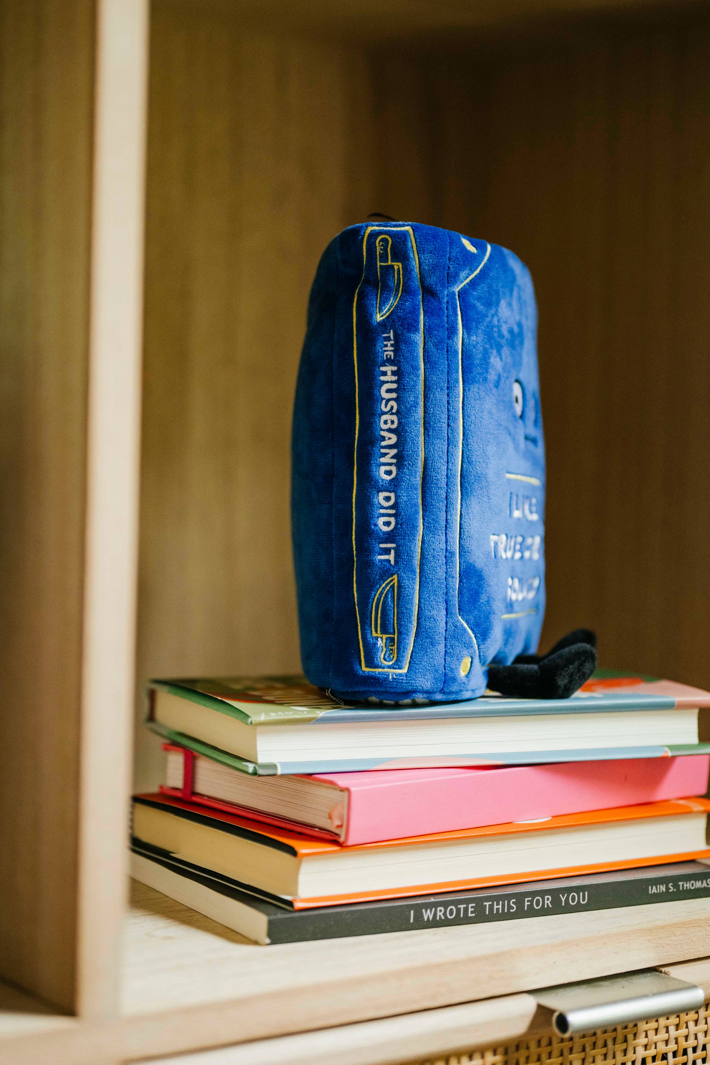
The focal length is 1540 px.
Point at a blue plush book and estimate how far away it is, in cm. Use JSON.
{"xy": [420, 465], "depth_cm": 59.1}
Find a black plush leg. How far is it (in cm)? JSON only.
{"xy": [548, 669], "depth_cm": 62.6}
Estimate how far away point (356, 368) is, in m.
0.599
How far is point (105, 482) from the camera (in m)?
0.491
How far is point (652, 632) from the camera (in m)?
0.776
